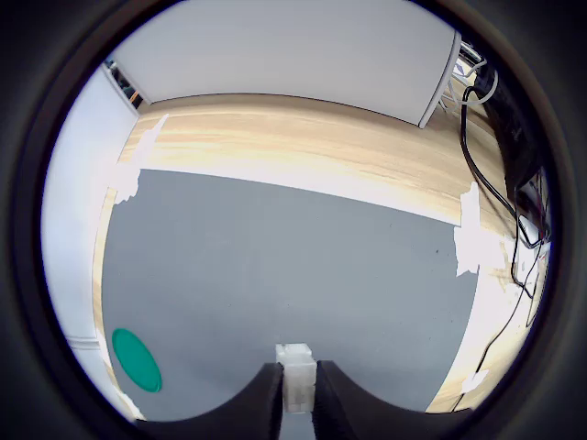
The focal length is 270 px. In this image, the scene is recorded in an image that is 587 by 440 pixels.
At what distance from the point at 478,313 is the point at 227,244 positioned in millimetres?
244

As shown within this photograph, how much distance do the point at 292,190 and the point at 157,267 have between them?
0.139 metres

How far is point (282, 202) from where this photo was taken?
0.202m

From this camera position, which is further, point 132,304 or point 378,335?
point 132,304

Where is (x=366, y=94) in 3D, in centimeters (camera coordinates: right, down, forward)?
(6.2, -11.8, 19.2)

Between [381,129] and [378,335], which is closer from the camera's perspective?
[378,335]

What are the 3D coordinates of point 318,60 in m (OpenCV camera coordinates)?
(0.018, -0.133, 0.161)

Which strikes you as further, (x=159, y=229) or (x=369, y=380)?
(x=159, y=229)

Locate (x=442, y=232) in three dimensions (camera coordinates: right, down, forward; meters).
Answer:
(0.123, 0.004, 0.185)

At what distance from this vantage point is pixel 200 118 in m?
0.232

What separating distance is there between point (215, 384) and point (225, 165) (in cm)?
19.8

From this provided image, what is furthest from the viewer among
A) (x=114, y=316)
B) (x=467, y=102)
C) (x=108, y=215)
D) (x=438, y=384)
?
(x=108, y=215)

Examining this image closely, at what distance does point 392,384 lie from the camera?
6.26 inches

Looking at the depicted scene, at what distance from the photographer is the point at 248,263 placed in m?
0.194

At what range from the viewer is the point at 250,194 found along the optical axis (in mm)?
206

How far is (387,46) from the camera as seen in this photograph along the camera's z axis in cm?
11.6

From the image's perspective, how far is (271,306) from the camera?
0.185 m

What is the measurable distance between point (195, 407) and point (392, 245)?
24.7 centimetres

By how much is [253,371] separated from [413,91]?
10.50 inches

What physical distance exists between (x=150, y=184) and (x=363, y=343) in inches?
9.59

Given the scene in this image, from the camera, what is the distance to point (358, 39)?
0.121 m

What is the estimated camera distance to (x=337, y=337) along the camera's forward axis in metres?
0.175

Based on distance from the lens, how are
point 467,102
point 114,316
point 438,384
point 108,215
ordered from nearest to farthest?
1. point 438,384
2. point 467,102
3. point 114,316
4. point 108,215
